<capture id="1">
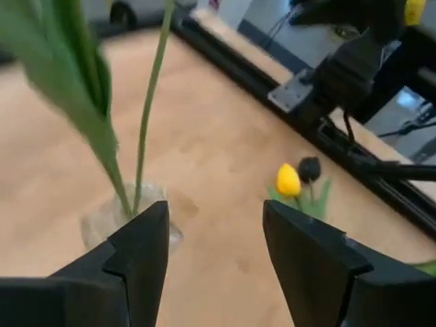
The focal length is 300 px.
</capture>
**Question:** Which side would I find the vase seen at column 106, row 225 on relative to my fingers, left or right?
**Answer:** Left for the vase seen at column 106, row 225.

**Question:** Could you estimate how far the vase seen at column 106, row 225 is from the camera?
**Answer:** It's roughly 24.6 cm from the lens.

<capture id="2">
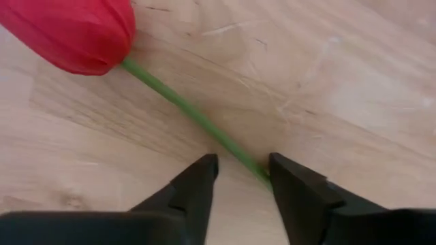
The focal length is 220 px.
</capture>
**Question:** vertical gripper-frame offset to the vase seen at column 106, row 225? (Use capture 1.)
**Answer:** Nudge it 7.5 cm down.

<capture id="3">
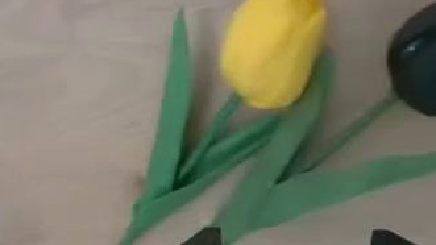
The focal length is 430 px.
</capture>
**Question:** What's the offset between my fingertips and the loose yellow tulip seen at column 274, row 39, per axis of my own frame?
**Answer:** That's 0.6 cm left, 4.7 cm up and 4.7 cm forward.

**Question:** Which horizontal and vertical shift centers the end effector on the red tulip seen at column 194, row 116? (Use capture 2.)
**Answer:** Jog 2.2 cm left and 2.4 cm up.

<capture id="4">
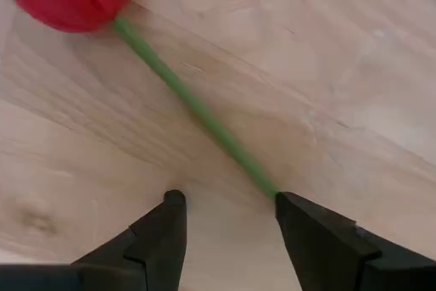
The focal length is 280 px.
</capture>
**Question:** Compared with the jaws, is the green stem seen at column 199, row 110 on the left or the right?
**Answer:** Should be left.

